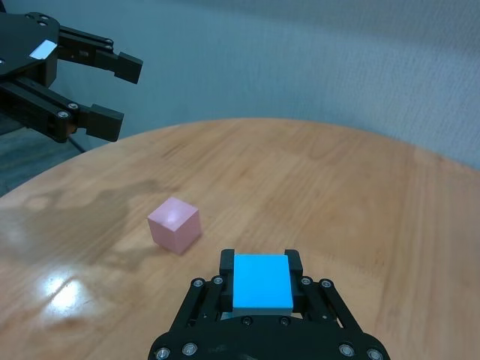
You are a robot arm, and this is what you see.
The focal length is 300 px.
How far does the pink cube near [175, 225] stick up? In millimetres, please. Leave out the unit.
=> 30
